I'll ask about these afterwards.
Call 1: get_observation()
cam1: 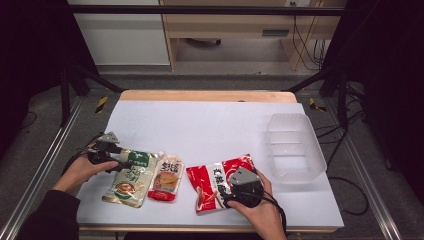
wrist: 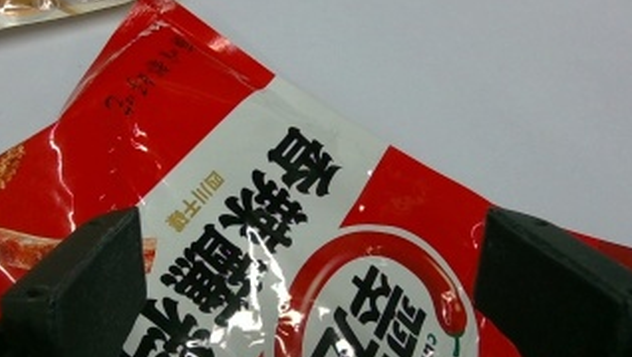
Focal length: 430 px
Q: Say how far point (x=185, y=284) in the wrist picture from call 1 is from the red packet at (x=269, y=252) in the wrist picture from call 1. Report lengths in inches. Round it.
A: 1 inch.
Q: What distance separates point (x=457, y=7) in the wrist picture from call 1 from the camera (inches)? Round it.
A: 11 inches.
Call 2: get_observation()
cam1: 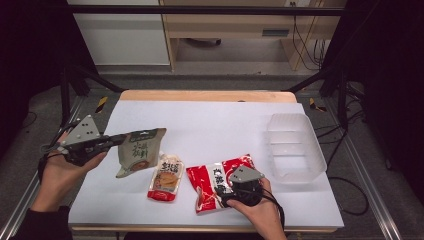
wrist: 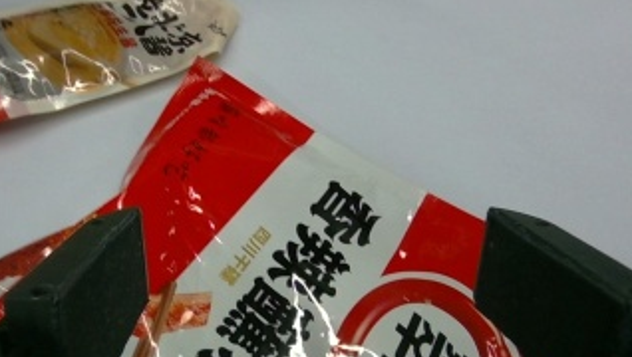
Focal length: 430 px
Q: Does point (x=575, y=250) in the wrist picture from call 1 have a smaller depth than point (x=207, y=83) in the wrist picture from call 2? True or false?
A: True.
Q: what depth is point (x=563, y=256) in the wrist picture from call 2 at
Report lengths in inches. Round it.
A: 3 inches.
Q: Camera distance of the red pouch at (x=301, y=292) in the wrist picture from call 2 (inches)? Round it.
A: 6 inches.
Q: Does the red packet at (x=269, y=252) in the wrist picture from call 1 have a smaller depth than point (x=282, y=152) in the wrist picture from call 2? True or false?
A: True.
